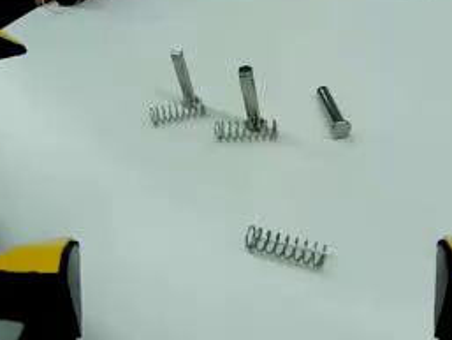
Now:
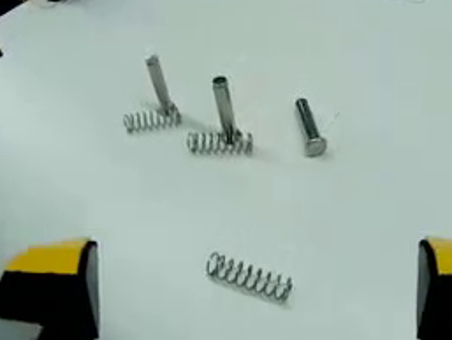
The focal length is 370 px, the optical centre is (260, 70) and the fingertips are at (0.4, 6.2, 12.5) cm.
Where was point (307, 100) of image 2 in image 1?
[328, 88]
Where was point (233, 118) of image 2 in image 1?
[257, 107]
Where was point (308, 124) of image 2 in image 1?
[331, 109]
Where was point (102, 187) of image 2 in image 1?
[129, 176]
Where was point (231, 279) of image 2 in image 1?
[269, 250]
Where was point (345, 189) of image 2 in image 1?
[369, 171]
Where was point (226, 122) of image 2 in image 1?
[251, 110]
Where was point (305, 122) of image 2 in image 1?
[328, 107]
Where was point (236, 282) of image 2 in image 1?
[275, 253]
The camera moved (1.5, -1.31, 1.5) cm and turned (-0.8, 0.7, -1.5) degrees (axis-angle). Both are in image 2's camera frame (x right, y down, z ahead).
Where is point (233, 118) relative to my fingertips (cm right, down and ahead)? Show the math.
Same point in image 1: (257, 107)
Lens distortion: small
Corrected for the turn = (257, 107) rotated by (0.8, -0.7, 1.5) degrees = (252, 102)
Shift in x = 252 - 233 = 19 px
Pixels from centre = 252 - 260 = -8 px
Depth = (focal length * move right - pixels from centre * move ahead) / shift = (370 * 1.5 - (-8) * 1.5) / 19 = (555 - (-12)) / 19 = 567 / 19 = 29.8 cm
Right of the camera = (x - centre x) * depth / focal length = (233 - 260) * 29.8 / 370 = -2.2 cm
Down from the camera = (y - centre y) * depth / focal length = (118 - 70) * 29.8 / 370 = 3.9 cm
From the fingertips = (right, down, depth) - fingertips = (-2.2, 3.9, 29.8) - (0.4, 6.2, 12.5) = (-2.6, -2.3, 17.3) cm
Between the fingers? no
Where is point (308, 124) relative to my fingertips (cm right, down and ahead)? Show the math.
Same point in image 1: (331, 109)
Lens distortion: small
Corrected for the turn = (331, 109) rotated by (0.8, -0.7, 1.5) degrees = (325, 105)
Shift in y = 105 - 124 = -19 px
Pixels from centre = 105 - 70 = 35 px
Depth = (focal length * move down - pixels from centre * move ahead) / shift = (370 * (-1.31) - 35 * 1.5) / (-19) = (-484.7 - 52.5) / (-19) = -537.2 / (-19) = 28.3 cm
Right of the camera = (x - centre x) * depth / focal length = (308 - 260) * 28.3 / 370 = 3.7 cm
Down from the camera = (y - centre y) * depth / focal length = (124 - 70) * 28.3 / 370 = 4.1 cm
From the fingertips = (right, down, depth) - fingertips = (3.7, 4.1, 28.3) - (0.4, 6.2, 12.5) = (3.3, -2.1, 15.8) cm
Between the fingers? no
